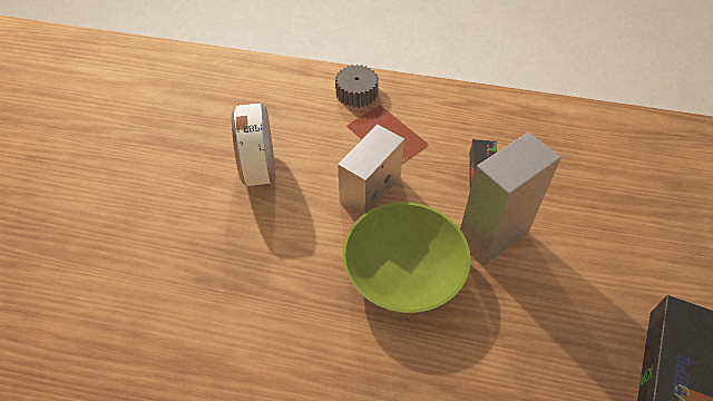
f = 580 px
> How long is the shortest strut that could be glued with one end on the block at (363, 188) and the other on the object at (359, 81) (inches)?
3.5
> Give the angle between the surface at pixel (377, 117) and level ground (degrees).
0
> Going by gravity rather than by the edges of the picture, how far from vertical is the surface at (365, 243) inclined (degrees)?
46
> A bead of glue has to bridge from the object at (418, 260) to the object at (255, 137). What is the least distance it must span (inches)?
4.0
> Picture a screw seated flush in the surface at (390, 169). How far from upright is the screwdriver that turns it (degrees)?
89
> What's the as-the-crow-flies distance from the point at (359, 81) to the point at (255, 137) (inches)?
7.2
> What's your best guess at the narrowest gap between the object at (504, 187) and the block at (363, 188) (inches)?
3.7
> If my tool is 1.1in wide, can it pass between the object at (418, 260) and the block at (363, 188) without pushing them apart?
No.
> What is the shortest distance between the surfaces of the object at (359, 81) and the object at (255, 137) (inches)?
4.1
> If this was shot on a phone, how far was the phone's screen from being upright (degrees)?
54
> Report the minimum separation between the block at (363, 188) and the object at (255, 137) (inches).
2.7
